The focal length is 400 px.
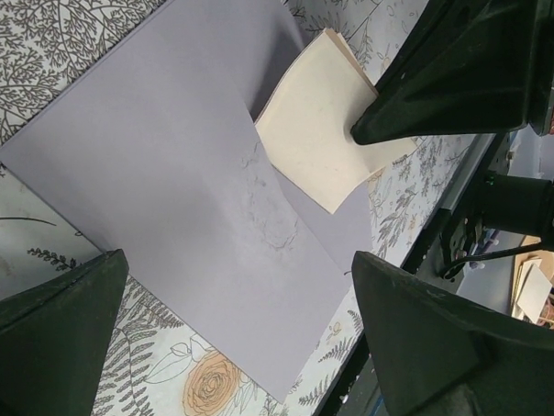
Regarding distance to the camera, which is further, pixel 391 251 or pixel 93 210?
pixel 391 251

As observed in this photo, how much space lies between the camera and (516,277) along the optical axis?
2.464 ft

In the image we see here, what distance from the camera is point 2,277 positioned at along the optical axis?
0.385 feet

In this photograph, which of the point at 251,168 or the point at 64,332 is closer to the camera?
the point at 64,332

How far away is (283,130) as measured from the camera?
20.3cm

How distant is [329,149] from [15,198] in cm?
15.8

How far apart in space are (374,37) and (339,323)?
0.20 metres

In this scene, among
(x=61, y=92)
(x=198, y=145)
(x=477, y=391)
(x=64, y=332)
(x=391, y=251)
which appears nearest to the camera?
(x=477, y=391)

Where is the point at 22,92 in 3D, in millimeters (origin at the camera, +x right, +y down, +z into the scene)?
(-78, -35, 113)

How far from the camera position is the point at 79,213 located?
0.13m

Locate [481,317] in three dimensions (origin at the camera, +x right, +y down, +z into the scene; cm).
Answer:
(4.3, 2.3, 8.8)

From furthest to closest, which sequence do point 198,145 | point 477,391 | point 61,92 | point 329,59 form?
1. point 329,59
2. point 198,145
3. point 61,92
4. point 477,391

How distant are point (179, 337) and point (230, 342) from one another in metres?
0.04

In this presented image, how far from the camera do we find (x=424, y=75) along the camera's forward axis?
0.19m

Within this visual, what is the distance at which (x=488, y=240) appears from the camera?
0.53m

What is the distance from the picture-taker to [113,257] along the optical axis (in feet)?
0.44

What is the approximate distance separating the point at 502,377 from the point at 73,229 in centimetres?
12.8

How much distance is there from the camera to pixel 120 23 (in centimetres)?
13.3

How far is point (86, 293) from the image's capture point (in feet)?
0.36

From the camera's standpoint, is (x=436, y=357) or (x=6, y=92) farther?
(x=6, y=92)

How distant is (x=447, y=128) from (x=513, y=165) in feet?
1.49

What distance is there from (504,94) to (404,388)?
149 mm

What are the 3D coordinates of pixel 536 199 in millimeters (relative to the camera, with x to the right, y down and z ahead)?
(264, -8, 427)
